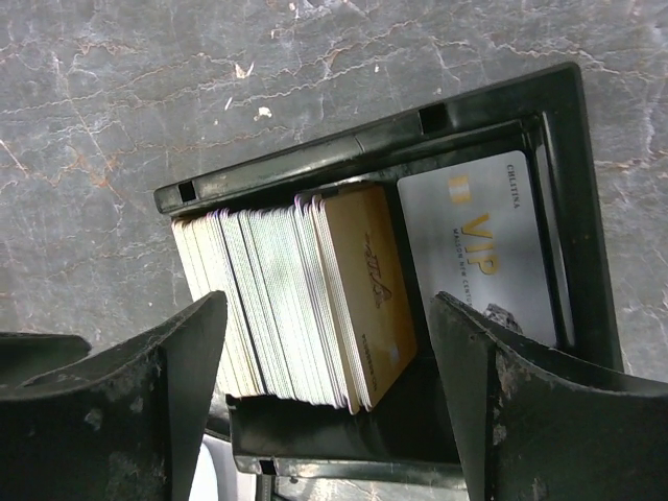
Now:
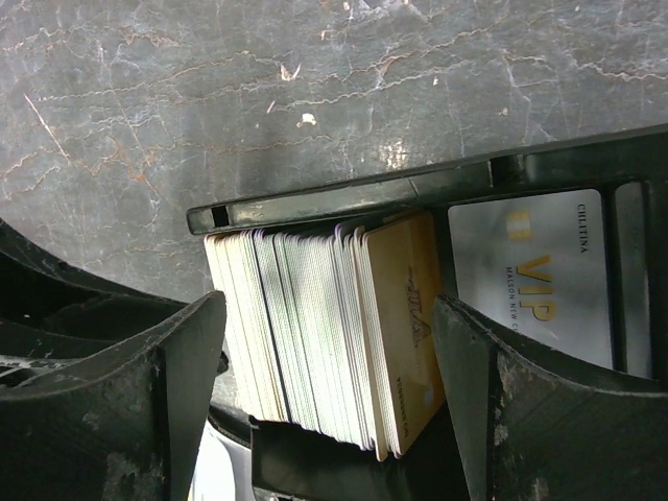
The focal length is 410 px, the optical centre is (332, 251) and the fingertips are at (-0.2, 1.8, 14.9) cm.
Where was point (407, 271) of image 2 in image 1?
[364, 238]
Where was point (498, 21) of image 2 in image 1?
[426, 12]
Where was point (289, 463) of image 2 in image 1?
[268, 433]
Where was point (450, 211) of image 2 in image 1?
[399, 184]
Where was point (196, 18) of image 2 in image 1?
[151, 25]
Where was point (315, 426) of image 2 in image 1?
[291, 394]
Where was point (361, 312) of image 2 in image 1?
[325, 277]
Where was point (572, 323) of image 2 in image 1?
[513, 274]
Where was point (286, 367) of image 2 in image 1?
[259, 341]
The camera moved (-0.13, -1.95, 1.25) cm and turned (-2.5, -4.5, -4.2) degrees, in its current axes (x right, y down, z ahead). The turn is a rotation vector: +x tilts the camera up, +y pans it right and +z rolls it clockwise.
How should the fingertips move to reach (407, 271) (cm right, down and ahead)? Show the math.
In image 1: (364, 238)
Lens distortion: small
With the camera's turn undone = (364, 238) rotated by (2.5, 4.5, 4.2) degrees = (398, 223)
Shift in y = 223 - 271 = -48 px
Pixels from centre = 223 - 251 = -28 px
Depth = (focal length * move down - pixels from centre * move ahead) / shift = (410 * (-1.95) - (-28) * 1.25) / (-48) = (-799.5 - (-35)) / (-48) = -764.5 / (-48) = 15.9 cm
Right of the camera = (x - centre x) * depth / focal length = (407 - 332) * 15.9 / 410 = 2.9 cm
Down from the camera = (y - centre y) * depth / focal length = (271 - 251) * 15.9 / 410 = 0.8 cm
Offset = (right, down, depth) - fingertips = (2.9, 0.8, 15.9) - (-0.2, 1.8, 14.9) = (3.1, -1.0, 1.0) cm
Between the fingers? maybe
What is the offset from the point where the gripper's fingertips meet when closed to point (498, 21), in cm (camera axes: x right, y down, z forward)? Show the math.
In image 1: (426, 12)
Lens distortion: small
With the camera's turn undone = (426, 12) rotated by (2.5, 4.5, 4.2) degrees = (483, -9)
Shift in y = -9 - 21 = -30 px
Pixels from centre = -9 - 251 = -260 px
Depth = (focal length * move down - pixels from centre * move ahead) / shift = (410 * (-1.95) - (-260) * 1.25) / (-30) = (-799.5 - (-325)) / (-30) = -474.5 / (-30) = 15.8 cm
Right of the camera ~ 6.5 cm
Down from the camera ~ -9.0 cm
Offset = (right, down, depth) - fingertips = (6.5, -9.0, 15.8) - (-0.2, 1.8, 14.9) = (6.7, -10.8, 0.9) cm
Between the fingers? no
